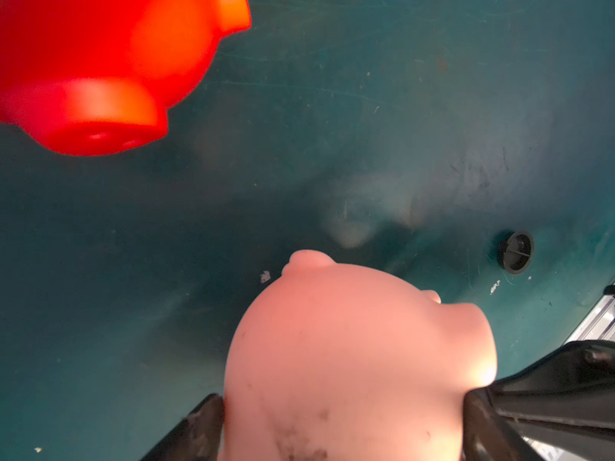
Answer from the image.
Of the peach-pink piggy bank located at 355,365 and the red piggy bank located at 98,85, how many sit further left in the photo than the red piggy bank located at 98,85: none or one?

none

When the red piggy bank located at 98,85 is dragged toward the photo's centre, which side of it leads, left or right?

right

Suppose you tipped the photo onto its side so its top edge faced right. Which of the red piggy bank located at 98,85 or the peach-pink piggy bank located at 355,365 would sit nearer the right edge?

the red piggy bank

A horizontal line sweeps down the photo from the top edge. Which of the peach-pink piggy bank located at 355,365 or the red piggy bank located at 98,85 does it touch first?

the red piggy bank

